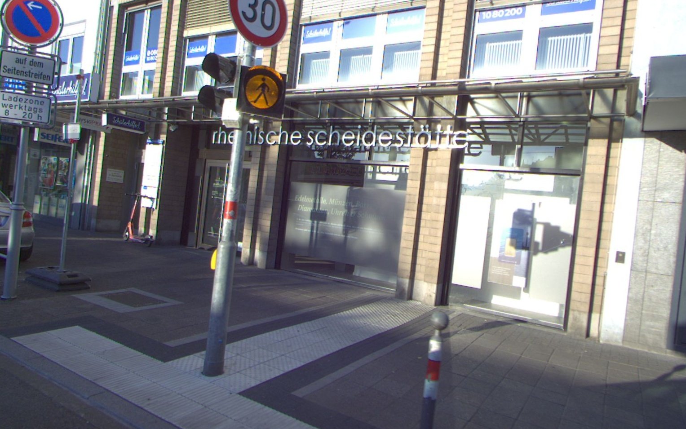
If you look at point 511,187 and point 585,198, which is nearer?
point 585,198

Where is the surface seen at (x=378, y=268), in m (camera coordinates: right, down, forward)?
(0.69, 1.02, 8.65)

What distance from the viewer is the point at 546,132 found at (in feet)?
25.8

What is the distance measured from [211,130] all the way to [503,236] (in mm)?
8003

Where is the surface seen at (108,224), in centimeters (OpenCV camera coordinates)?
(-677, 27, 1313)

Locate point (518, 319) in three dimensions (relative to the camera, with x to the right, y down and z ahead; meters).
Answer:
(2.76, 1.59, 6.85)

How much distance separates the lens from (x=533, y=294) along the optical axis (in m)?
6.78

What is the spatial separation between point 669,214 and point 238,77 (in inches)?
216

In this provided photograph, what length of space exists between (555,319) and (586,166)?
2722mm

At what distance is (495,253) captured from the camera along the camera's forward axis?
7.17 m

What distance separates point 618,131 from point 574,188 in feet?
5.49

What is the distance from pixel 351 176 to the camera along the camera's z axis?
18747 millimetres

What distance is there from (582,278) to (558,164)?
7.85 feet

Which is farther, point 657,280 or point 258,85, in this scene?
point 657,280

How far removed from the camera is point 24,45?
18.0 ft

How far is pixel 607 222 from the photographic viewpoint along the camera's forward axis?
239 inches

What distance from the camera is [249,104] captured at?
3.59 m

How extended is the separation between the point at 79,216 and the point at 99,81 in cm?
379

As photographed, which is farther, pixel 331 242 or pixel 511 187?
pixel 331 242

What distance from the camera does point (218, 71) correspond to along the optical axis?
3.87 m

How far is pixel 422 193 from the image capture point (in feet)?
24.9

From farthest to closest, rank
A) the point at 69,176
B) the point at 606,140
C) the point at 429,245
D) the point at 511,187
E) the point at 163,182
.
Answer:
the point at 69,176
the point at 163,182
the point at 511,187
the point at 429,245
the point at 606,140

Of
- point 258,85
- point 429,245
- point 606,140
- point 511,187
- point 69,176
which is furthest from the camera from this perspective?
point 69,176
